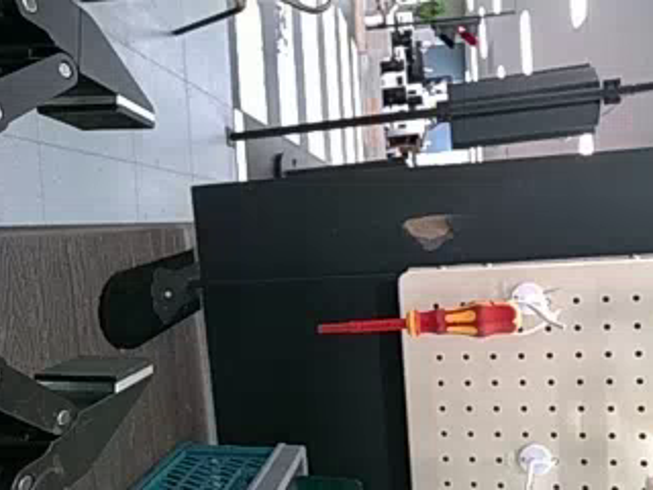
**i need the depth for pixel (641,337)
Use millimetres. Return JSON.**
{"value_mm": 468}

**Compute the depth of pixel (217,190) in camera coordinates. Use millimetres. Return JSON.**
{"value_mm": 665}

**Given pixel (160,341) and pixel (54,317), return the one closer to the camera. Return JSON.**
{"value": "pixel (54,317)"}

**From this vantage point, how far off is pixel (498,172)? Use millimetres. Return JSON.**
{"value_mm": 558}

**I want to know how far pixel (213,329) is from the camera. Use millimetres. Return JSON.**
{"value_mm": 660}

